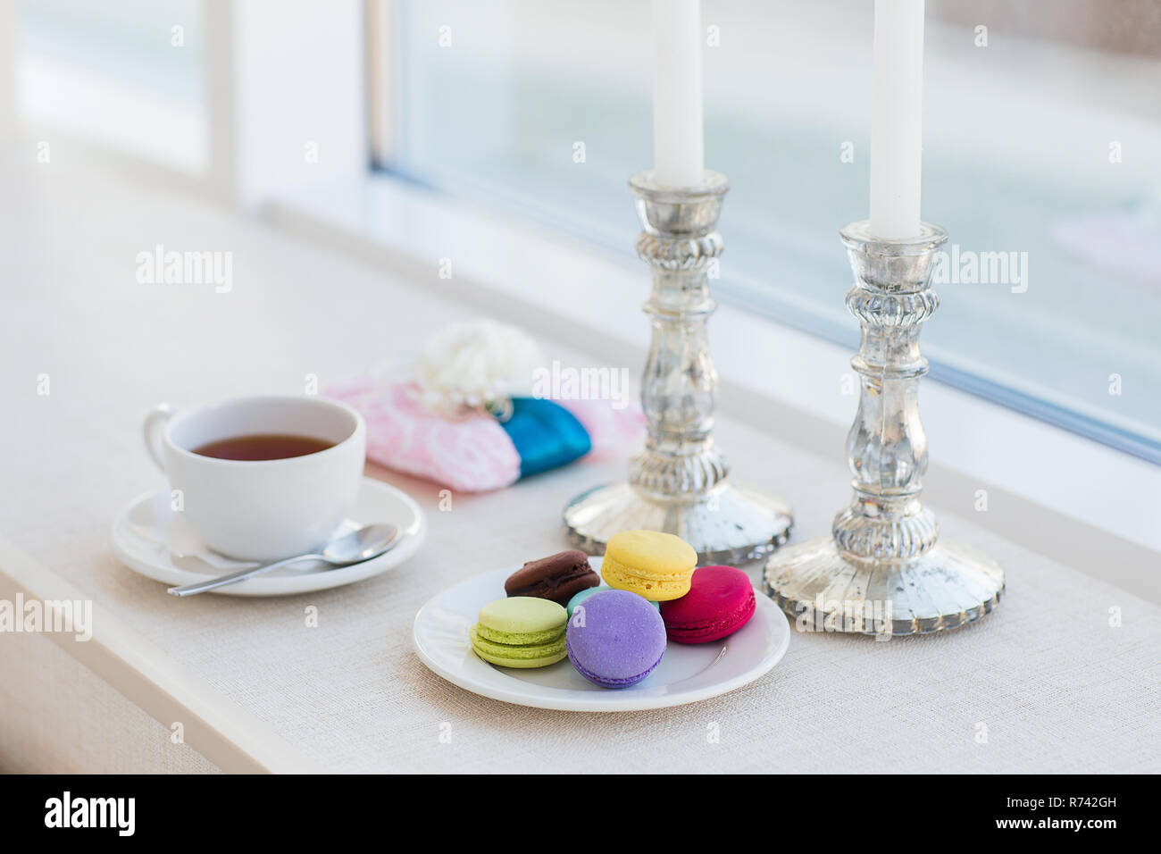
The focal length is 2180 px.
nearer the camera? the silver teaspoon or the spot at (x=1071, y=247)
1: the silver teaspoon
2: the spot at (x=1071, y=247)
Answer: 1
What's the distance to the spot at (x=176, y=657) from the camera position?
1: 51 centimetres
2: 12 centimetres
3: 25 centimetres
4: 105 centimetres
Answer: 4
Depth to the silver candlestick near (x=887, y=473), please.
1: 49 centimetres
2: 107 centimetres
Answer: 2
